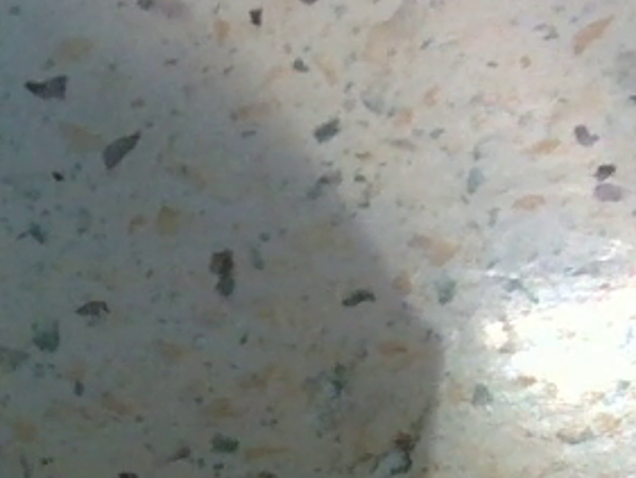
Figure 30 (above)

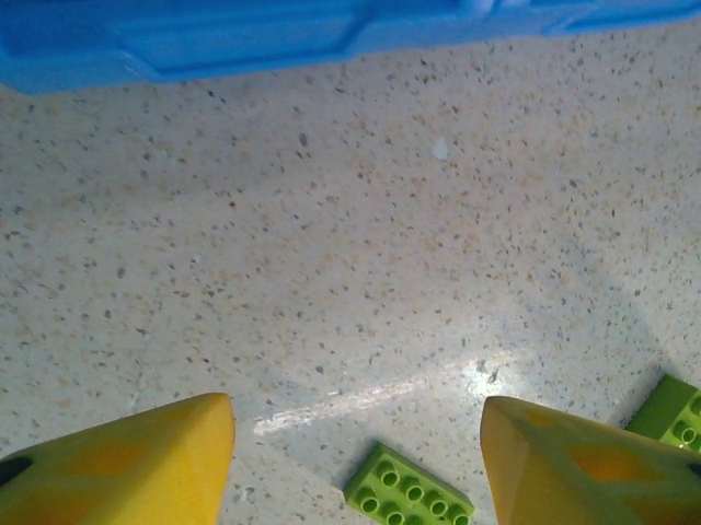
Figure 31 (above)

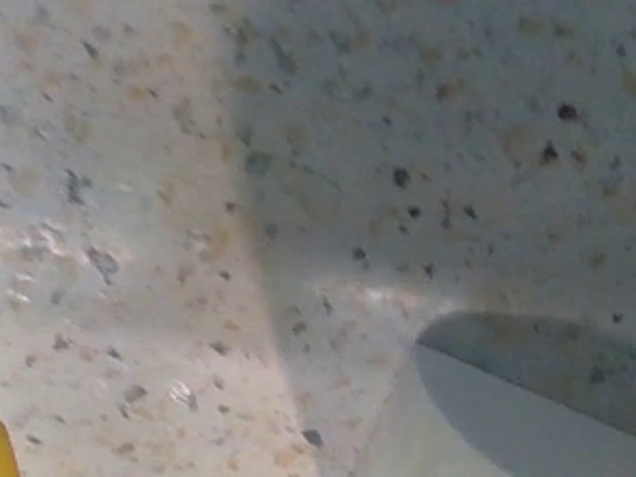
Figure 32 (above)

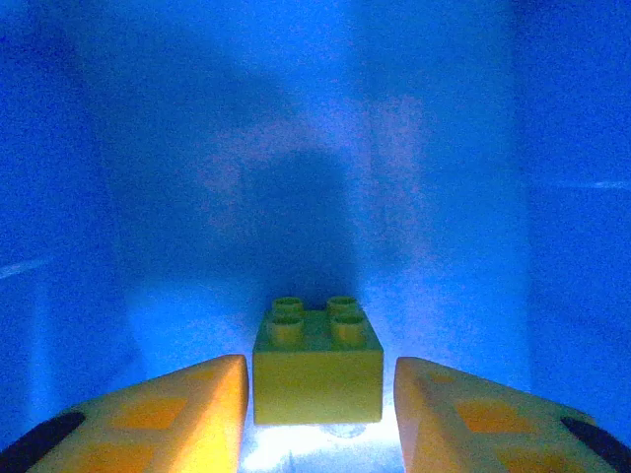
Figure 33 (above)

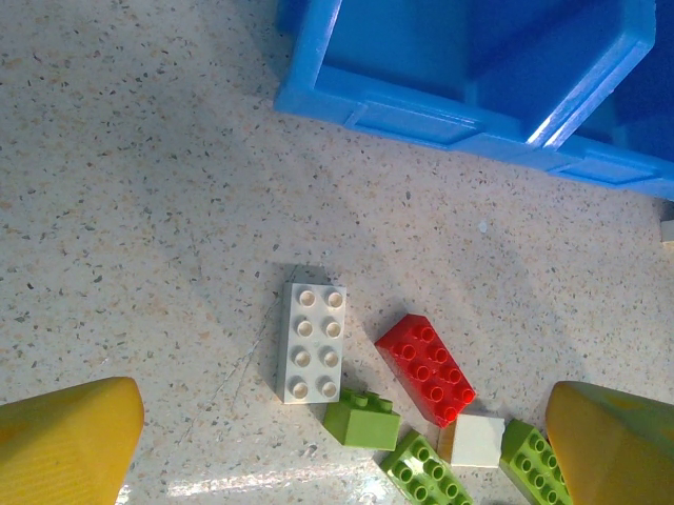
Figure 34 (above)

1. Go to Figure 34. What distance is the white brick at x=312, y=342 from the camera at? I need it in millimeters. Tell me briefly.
220 mm or so.
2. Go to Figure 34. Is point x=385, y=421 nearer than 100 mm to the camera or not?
no
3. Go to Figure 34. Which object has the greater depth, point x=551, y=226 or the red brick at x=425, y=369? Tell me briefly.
Point x=551, y=226 is the farther one.
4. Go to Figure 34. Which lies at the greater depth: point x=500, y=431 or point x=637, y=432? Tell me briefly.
Point x=500, y=431 is more distant.
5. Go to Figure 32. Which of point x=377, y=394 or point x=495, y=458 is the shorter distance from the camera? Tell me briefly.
Point x=495, y=458 is in front.
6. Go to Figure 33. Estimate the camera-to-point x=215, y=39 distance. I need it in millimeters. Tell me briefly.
104 mm or so.
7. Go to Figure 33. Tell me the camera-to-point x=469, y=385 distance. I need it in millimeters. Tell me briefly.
Looks like 73 mm.
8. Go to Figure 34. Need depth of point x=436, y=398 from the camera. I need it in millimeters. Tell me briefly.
The depth is 244 mm.
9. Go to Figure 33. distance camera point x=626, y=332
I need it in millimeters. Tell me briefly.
The depth is 90 mm.
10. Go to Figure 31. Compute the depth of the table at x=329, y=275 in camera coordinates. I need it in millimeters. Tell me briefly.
About 195 mm.
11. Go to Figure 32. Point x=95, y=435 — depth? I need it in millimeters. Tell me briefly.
It's roughly 128 mm from the lens.
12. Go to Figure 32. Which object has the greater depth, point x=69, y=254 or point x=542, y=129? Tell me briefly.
It's point x=69, y=254.
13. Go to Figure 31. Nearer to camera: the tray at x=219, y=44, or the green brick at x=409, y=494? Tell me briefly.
That's the tray.
